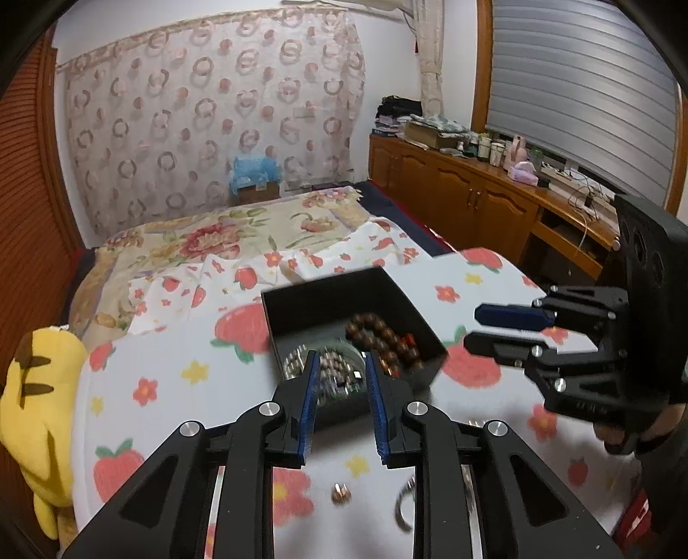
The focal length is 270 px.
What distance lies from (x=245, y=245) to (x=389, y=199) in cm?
73.7

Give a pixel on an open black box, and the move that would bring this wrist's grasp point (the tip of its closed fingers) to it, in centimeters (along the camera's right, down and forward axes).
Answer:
(326, 284), offset (-1.7, -4.2, 13.3)

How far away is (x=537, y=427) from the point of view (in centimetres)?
18.7

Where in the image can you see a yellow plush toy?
(38, 388)

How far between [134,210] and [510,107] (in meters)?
2.759

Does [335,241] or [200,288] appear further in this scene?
[335,241]

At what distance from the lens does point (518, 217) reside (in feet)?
3.504

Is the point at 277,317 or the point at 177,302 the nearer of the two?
the point at 277,317

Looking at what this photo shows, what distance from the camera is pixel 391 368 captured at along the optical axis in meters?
0.226

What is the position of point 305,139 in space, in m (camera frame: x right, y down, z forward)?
(-0.290, -1.162, 1.762)

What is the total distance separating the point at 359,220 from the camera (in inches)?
43.85

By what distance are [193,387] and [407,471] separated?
21.1 centimetres

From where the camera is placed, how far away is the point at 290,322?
0.885ft

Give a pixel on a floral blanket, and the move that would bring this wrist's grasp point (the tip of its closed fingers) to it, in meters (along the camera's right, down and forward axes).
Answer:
(207, 235), offset (-0.578, -0.276, 0.870)

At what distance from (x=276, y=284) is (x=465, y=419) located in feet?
2.026

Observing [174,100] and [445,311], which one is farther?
[174,100]

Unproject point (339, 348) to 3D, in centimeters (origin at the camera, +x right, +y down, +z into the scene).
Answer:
(-0.3, 5.1, 23.9)

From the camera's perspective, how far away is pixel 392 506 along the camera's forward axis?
0.491ft

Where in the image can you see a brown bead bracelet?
[382, 335]

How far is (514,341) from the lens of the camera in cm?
13.2

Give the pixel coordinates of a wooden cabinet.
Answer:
[473,194]

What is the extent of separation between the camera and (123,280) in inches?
27.67
